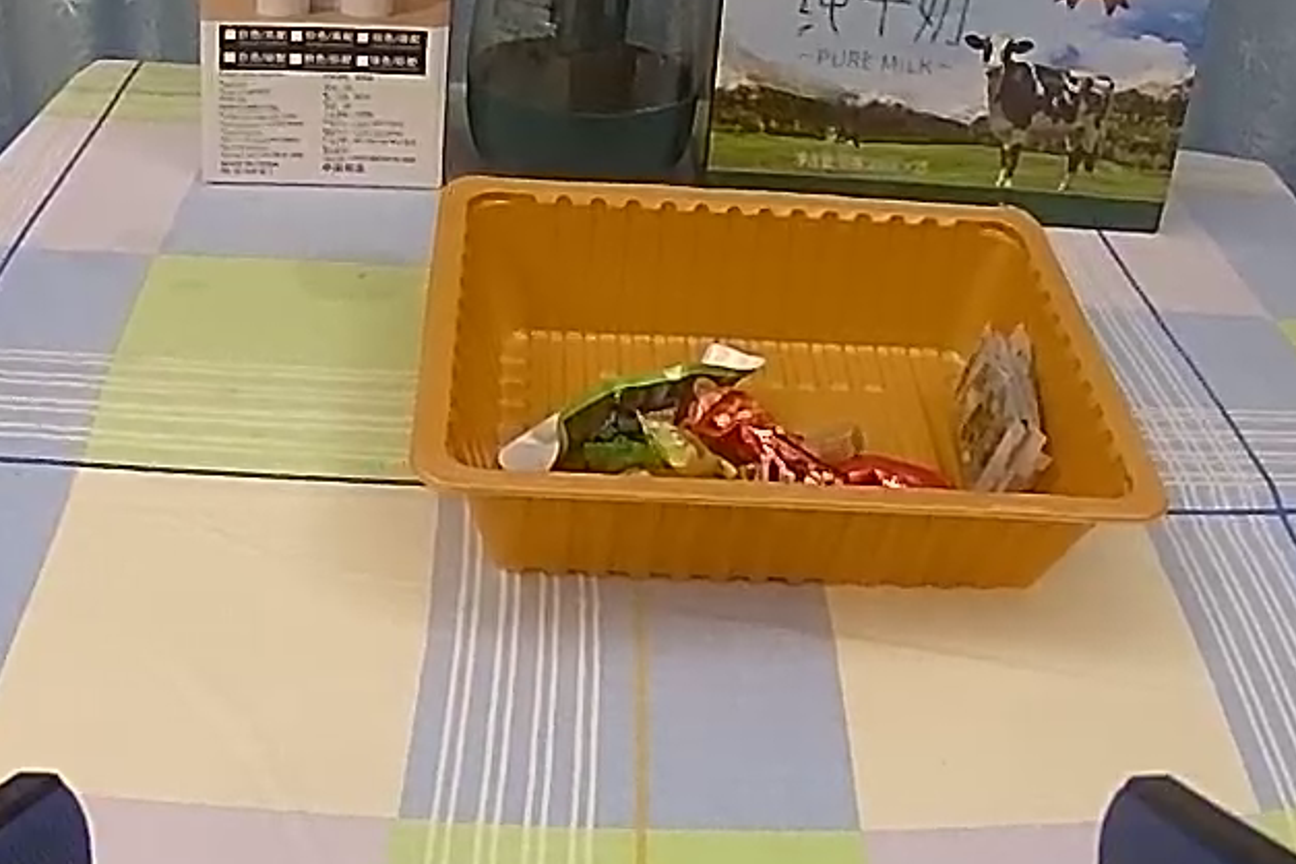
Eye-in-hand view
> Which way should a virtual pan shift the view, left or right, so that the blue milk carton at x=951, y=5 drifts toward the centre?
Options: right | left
right
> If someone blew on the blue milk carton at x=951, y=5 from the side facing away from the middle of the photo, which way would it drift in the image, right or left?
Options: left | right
left
